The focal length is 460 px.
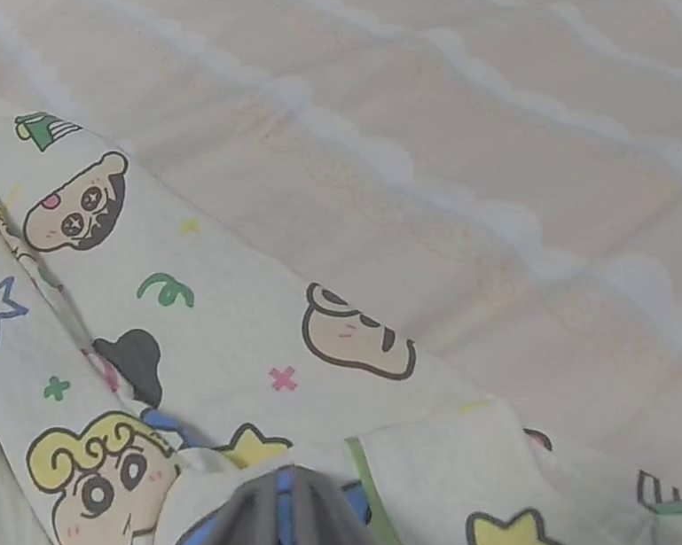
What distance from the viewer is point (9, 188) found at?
16.8cm

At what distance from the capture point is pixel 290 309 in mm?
141

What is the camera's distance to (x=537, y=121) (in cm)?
18.3

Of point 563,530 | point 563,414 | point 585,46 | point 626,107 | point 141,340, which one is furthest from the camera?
point 585,46

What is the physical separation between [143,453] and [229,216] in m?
0.093

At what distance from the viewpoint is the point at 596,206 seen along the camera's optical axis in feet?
0.503

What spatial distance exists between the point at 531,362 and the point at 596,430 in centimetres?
2.6

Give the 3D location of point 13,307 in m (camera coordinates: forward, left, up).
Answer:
(0.128, 0.107, -0.013)

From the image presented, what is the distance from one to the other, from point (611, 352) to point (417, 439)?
7.0 centimetres

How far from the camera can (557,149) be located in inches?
6.83

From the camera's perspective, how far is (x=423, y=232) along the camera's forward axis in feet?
0.519

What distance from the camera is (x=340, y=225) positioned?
0.162m

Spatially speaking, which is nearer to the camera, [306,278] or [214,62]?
[306,278]

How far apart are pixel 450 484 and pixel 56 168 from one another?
18.7 cm

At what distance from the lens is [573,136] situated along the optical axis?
177 millimetres

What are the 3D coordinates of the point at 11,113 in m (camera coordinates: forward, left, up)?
(0.193, 0.171, 0.082)

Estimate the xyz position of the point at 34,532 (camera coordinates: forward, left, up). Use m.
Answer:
(0.097, 0.079, -0.072)

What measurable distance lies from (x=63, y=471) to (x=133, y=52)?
227 mm

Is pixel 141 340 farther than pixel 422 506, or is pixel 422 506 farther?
pixel 141 340

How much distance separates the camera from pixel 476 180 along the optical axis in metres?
0.168

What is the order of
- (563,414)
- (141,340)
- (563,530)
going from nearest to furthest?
(563,530) → (563,414) → (141,340)

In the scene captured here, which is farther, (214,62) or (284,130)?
(214,62)

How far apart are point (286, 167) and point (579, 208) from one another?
4.34 inches
